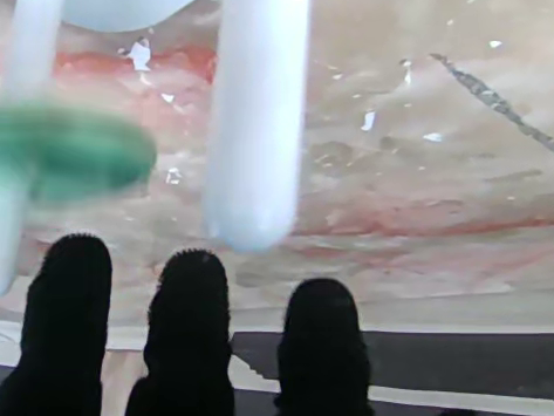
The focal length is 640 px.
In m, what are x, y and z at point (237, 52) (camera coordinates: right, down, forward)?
(-0.005, -0.018, 0.076)

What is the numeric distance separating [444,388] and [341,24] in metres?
0.38

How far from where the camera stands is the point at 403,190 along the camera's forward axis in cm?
35.2

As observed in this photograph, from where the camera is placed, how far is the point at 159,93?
255 mm

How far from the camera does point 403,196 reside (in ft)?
1.18

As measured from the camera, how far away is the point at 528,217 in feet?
1.26

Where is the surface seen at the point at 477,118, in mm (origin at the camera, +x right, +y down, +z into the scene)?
(74, -34, 278)

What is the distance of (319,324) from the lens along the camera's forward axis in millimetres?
150

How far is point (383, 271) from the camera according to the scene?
0.51 m

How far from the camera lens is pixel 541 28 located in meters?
0.22

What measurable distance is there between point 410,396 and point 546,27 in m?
0.37

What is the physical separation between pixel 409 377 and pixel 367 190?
250 mm

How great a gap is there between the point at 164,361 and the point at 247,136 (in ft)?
0.25

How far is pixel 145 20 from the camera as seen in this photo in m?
0.20

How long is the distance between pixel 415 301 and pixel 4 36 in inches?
17.62

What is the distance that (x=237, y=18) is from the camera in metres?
0.08

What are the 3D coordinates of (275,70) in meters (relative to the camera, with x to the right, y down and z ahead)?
(-0.001, -0.015, 0.075)
